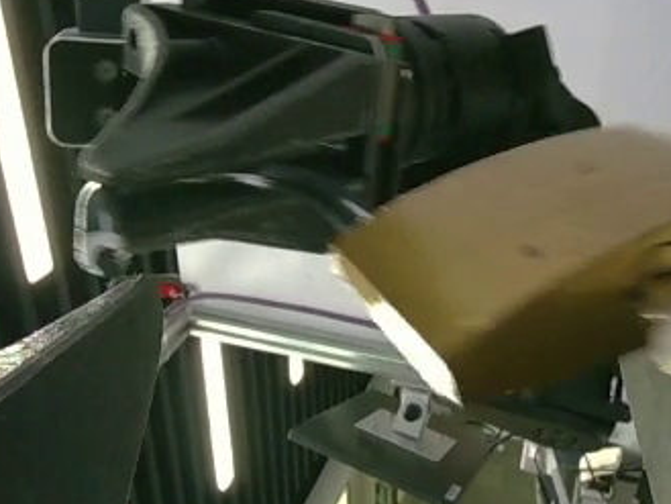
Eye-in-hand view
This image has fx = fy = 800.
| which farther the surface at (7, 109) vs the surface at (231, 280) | the surface at (7, 109) |
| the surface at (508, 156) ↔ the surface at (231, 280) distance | 97.5 centimetres |
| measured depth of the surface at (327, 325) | 106.2 centimetres |
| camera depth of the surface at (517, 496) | 601.8 centimetres |
